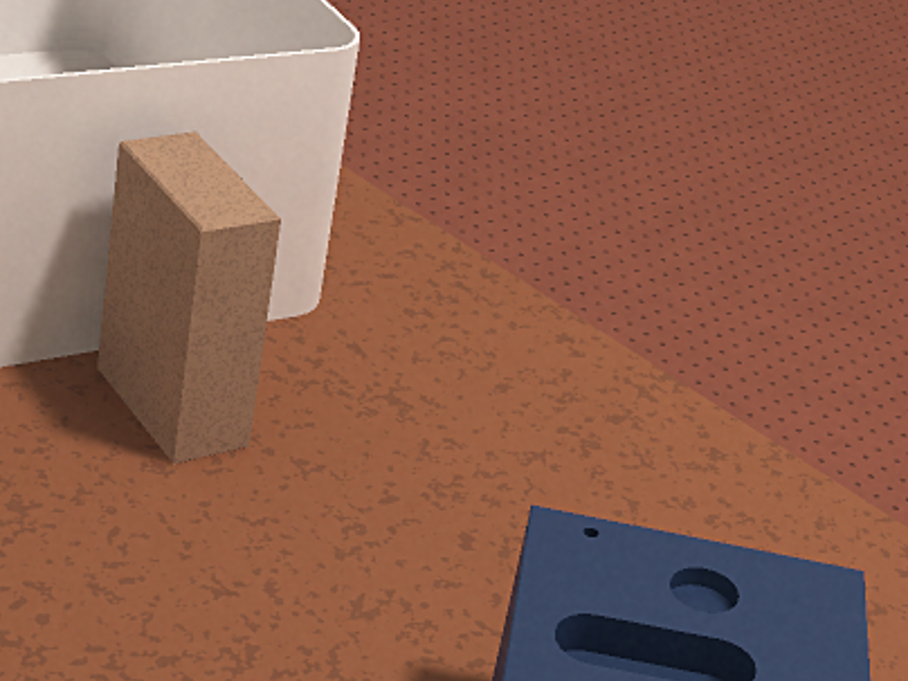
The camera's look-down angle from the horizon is 32 degrees.
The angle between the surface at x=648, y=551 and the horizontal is 0 degrees.
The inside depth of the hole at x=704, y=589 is 0.6 centimeters.
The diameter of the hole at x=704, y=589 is 1.8 centimeters.
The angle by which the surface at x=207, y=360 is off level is 90 degrees.
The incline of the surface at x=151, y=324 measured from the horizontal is 90 degrees.
